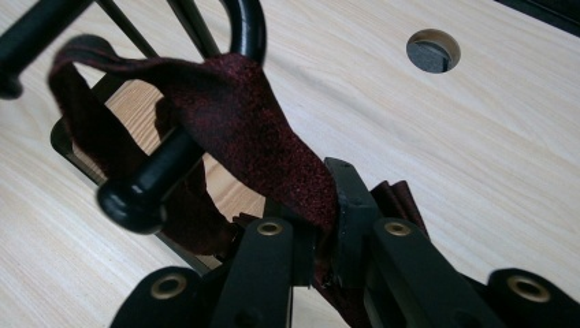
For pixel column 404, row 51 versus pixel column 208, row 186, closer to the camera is pixel column 208, row 186.
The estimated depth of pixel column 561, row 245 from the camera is 22.6 cm.
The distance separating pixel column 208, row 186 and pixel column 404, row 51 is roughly 22.3 cm.
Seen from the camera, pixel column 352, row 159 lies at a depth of 25.5 cm.
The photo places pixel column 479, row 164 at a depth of 24.8 cm.
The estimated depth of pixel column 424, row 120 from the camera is 26.3 cm.
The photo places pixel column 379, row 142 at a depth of 25.9 cm.
